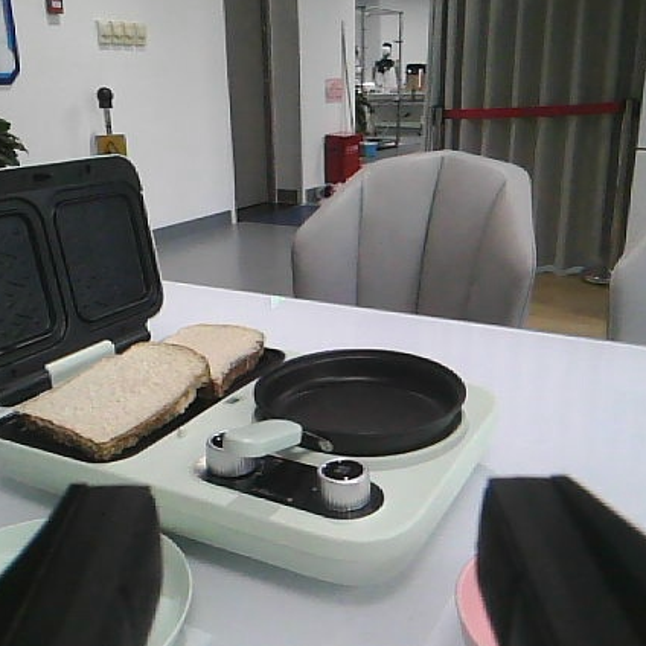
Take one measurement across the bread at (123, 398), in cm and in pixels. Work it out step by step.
Actual size ≈ 13.3 cm
Endpoints: (53, 437), (200, 357)
Size in the image = √((200 - 53)² + (437 - 357)²) = 167 px
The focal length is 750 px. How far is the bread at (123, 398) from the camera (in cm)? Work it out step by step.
Distance from the camera = focal length · actual size / size in the image = 750 · 13.3 / 167 = 59.7 cm
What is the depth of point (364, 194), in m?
1.505
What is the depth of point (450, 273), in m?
1.432
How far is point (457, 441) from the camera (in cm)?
53.2
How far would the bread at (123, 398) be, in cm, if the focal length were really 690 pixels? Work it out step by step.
Distance from the camera = focal length · actual size / size in the image = 690 · 13.3 / 167 = 55.0 cm
